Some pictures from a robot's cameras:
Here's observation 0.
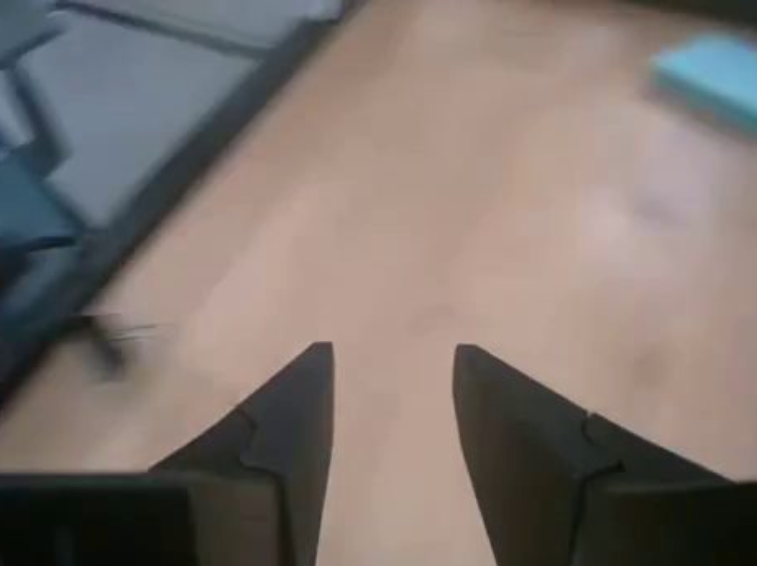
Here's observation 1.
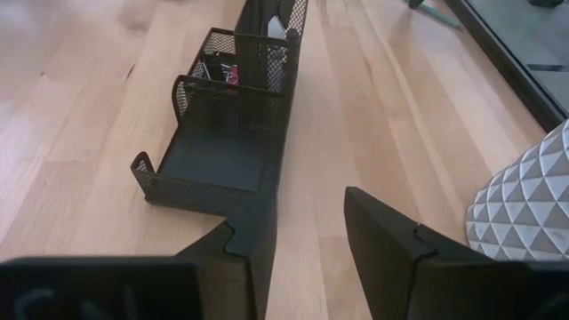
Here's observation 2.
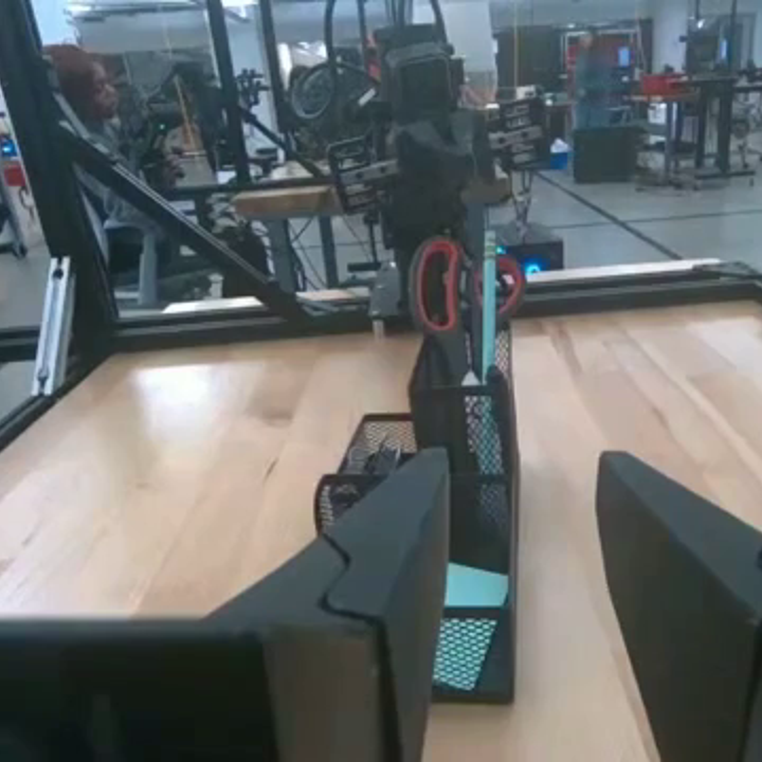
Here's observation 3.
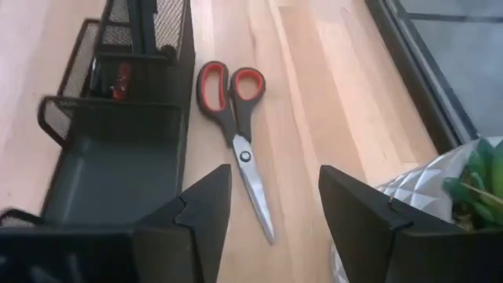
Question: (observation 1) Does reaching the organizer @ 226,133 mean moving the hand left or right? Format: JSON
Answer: {"result": "left"}

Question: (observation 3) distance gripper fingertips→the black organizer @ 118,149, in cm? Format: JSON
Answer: {"result_cm": 17.5}

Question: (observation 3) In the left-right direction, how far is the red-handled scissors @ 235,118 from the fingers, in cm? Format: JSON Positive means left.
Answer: {"left_cm": 2.7}

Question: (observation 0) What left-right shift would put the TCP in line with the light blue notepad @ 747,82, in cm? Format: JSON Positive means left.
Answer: {"left_cm": -22.3}

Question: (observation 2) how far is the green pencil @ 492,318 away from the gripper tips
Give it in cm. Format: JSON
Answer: {"result_cm": 29.8}

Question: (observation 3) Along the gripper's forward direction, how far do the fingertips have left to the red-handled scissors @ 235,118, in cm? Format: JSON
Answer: {"result_cm": 15.7}

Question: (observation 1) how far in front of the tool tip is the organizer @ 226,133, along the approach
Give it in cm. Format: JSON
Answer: {"result_cm": 17.3}

